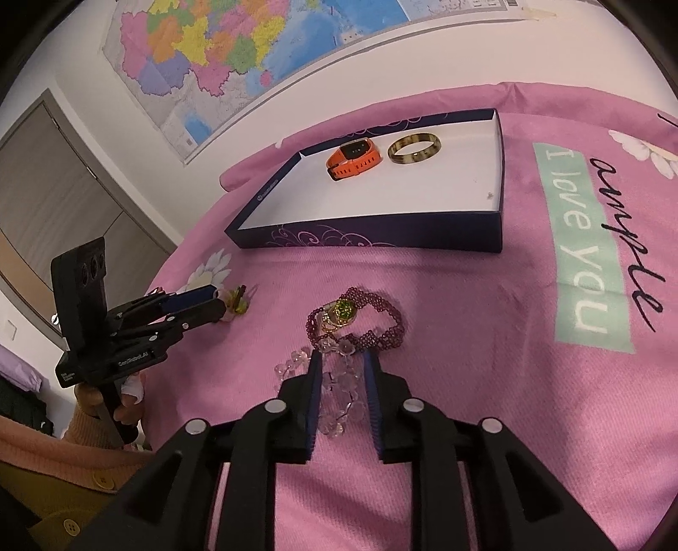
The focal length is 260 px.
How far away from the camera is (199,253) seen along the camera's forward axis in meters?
0.40

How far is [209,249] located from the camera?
0.38m

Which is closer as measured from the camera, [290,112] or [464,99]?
[464,99]

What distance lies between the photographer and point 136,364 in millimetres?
140

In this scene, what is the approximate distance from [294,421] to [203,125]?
28.34 inches

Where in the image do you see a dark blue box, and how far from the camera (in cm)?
[368, 241], 18.9 cm

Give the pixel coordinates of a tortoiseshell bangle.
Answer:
(415, 148)

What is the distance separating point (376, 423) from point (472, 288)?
96 mm

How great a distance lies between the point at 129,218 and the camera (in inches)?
41.49

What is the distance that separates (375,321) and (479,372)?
0.07 m

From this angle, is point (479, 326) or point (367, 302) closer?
point (479, 326)

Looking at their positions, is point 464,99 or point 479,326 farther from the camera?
point 464,99

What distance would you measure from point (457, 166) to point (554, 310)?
0.538 feet

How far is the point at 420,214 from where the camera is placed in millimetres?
142

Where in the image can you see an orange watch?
(354, 159)

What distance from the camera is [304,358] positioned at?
0.16 meters

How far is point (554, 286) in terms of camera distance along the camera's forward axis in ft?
0.34

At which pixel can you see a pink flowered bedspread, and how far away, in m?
(487,339), 0.112 m

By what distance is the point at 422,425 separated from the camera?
6.6cm

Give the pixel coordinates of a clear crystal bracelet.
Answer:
[339,396]

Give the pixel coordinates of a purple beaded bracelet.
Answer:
(376, 313)

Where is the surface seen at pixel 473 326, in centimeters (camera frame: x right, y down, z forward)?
(6.8, 1.7, 12.0)

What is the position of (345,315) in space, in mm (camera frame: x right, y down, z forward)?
(3, 14, 165)
